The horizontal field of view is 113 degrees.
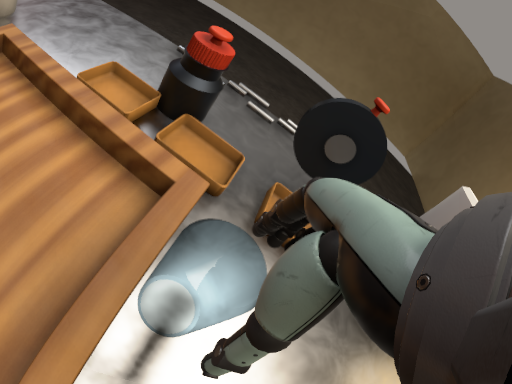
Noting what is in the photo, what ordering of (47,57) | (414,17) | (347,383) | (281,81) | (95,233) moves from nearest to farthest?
(95,233)
(47,57)
(347,383)
(281,81)
(414,17)

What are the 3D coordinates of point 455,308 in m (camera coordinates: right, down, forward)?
(0.035, 0.020, 0.032)

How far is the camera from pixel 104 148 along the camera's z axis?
0.26 meters

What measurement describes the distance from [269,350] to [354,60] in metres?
6.49

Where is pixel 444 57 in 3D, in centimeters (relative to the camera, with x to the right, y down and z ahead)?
(447.1, -319.0, 440.3)

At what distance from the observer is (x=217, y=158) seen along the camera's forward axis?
402 mm

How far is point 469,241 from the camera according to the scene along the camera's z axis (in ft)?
0.12

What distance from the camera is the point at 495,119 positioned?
3601 mm

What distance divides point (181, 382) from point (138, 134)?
259 millimetres

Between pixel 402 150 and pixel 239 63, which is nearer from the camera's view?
pixel 239 63

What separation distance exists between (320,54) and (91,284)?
6461mm

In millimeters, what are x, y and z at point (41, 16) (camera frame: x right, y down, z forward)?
(-488, -399, 344)

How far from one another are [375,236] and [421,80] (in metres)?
6.85

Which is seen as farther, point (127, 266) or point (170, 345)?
point (170, 345)

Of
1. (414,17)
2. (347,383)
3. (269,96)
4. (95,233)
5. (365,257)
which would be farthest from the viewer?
(414,17)

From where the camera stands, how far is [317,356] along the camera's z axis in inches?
11.35

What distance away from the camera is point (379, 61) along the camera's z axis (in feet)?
16.65

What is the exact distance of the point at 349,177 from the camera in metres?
0.46

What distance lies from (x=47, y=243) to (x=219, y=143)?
28.7cm

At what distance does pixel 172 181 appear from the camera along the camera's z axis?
25.5 centimetres

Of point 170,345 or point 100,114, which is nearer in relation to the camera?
point 170,345

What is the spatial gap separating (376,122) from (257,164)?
0.722 ft

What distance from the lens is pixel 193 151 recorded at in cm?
38.0
